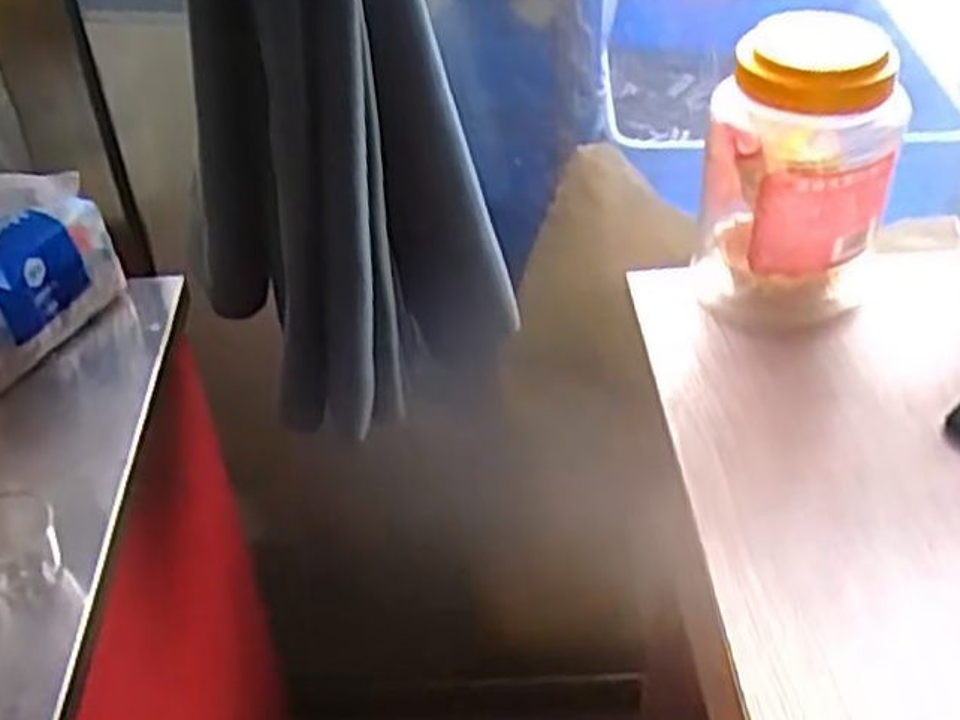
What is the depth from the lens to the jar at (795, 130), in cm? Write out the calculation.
Edge pixels: (807, 9), (807, 280)
Real size across the view: about 16.0 cm
Size in pixels = 280 - 9 = 271 px
Focal length: about 1070 px
Depth = focal length * real size / size in pixels = 1070 * 16.0 / 271 = 63.2 cm
